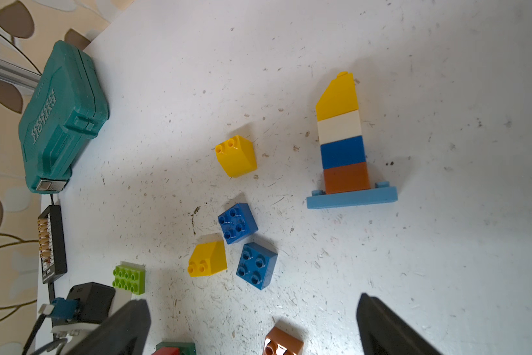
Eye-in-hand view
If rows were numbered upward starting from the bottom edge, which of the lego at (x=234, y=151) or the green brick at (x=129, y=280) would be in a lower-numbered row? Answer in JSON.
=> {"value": "the green brick"}
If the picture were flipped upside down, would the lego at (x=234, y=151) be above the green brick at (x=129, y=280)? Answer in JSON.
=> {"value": "no"}
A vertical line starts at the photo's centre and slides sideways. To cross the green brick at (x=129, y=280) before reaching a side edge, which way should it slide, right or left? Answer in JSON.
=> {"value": "left"}
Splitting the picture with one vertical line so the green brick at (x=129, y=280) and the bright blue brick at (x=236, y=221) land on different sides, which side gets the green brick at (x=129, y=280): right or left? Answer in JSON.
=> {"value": "left"}
